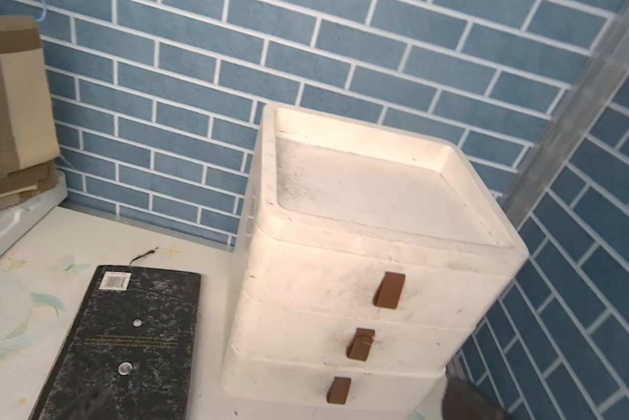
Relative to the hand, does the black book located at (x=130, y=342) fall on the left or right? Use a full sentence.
In the photo, the black book located at (x=130, y=342) is found to the left of the gripper.
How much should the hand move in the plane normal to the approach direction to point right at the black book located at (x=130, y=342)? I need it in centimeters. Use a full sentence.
The sideways and vertical offset from the gripper's axis to the black book located at (x=130, y=342) is 17.5 centimeters to the left and 25.1 centimeters down.
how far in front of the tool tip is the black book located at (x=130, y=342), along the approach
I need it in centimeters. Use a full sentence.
The remaining forward travel before the fingers are even with the black book located at (x=130, y=342) is 24.4 centimeters.
